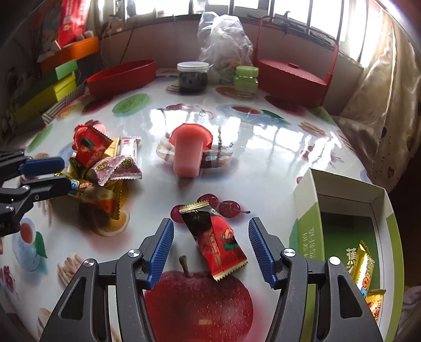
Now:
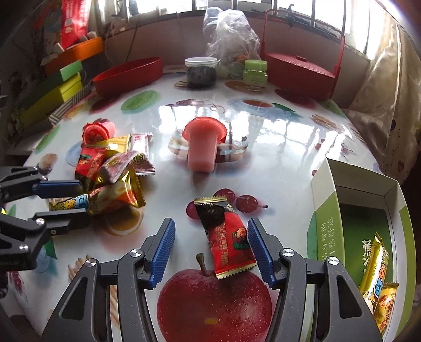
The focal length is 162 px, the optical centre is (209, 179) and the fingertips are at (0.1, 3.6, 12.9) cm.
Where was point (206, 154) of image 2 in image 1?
[191, 160]
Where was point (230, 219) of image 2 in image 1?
[216, 223]
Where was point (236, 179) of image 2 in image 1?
[220, 185]
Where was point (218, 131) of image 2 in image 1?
[204, 138]
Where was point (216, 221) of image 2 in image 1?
[203, 225]
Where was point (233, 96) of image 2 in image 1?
[223, 102]
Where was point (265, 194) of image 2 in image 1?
[248, 200]
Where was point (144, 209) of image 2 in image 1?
[130, 212]
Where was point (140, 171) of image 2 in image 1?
[127, 175]
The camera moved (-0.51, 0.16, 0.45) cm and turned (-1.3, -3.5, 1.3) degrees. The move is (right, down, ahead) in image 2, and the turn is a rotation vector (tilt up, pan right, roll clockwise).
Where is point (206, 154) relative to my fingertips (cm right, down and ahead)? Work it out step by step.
Match in image 1: (191, 160)
Lens distortion: small
Without the rotation = (191, 160) rotated by (1.3, 3.5, -1.3) degrees = (200, 157)
Disparity in x = 200 - 206 = -6 px, too small to triangulate
Depth by eye ≈ 14.2 cm
Right of the camera = (x - centre x) × depth / focal length = (206 - 209) × 14.2 / 162 = -0.3 cm
Down from the camera = (y - centre y) × depth / focal length = (154 - 179) × 14.2 / 162 = -2.2 cm
Offset = (right, down, depth) - fingertips = (-0.3, -2.2, 14.2) - (0.1, 3.6, 12.9) = (-0.4, -5.8, 1.3) cm
Between the fingers? no
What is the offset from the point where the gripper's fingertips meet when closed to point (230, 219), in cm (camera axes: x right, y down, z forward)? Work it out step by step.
Match in image 1: (216, 223)
Lens distortion: small
Without the rotation = (216, 223) rotated by (1.3, 3.5, -1.3) degrees = (227, 219)
Disparity in x = 227 - 230 = -3 px, too small to triangulate
Depth by eye ≈ 11.2 cm
Right of the camera = (x - centre x) × depth / focal length = (230 - 209) × 11.2 / 162 = 1.5 cm
Down from the camera = (y - centre y) × depth / focal length = (219 - 179) × 11.2 / 162 = 2.8 cm
Offset = (right, down, depth) - fingertips = (1.5, 2.8, 11.2) - (0.1, 3.6, 12.9) = (1.4, -0.8, -1.7) cm
Between the fingers? maybe
